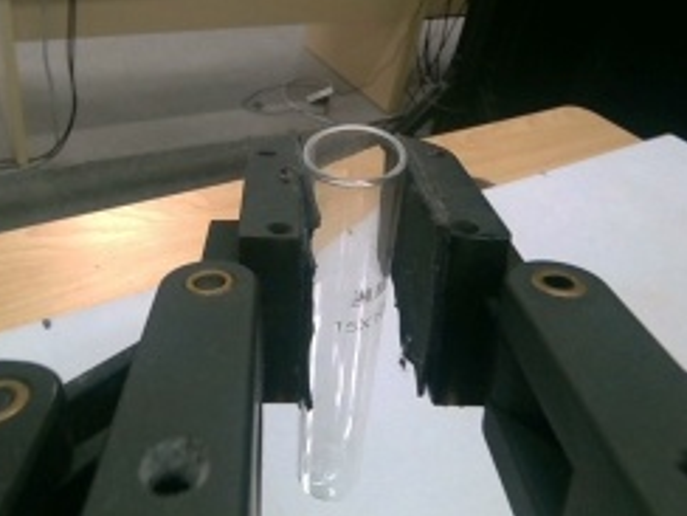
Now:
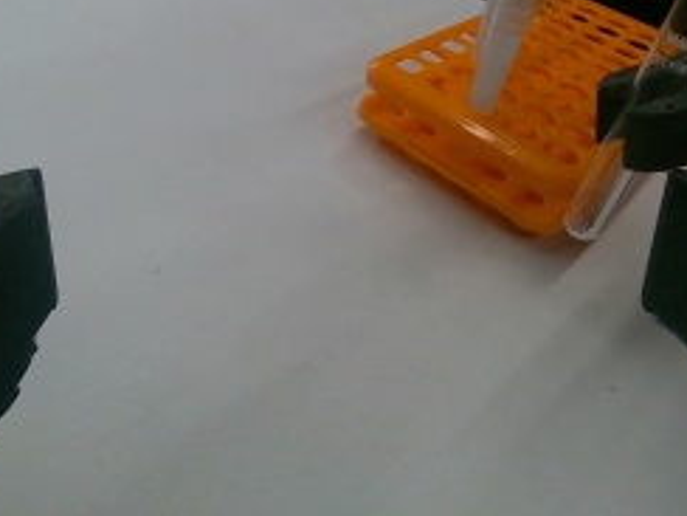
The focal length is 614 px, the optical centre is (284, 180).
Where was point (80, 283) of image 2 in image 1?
out of view
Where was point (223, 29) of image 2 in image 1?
[639, 304]
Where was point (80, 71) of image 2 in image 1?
hidden
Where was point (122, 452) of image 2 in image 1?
out of view
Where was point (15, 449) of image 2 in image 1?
out of view
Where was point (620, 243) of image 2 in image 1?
out of view
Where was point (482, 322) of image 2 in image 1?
out of view
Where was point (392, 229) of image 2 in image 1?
out of view
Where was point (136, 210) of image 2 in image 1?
out of view
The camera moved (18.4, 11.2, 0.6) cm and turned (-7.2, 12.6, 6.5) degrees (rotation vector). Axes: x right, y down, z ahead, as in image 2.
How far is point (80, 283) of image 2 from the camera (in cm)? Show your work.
Match in image 1: out of view, so can't triangulate
Estimated depth ≈ 24.3 cm
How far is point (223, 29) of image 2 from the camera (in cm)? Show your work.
Match in image 1: (639, 304)
Lens distortion: small
With the camera's turn undone = (639, 304) rotated by (7.2, -12.6, -6.5) degrees = (480, 188)
Shift in x = 480 − 223 = 257 px
Pixels from centre = 480 − 284 = 196 px
Depth = (focal length × move right − pixels from centre × move ahead) / shift = (614 × 18.4 − 196 × 0.6) / 257 = (11297.6 − 117.6) / 257 = 11180 / 257 = 43.5 cm
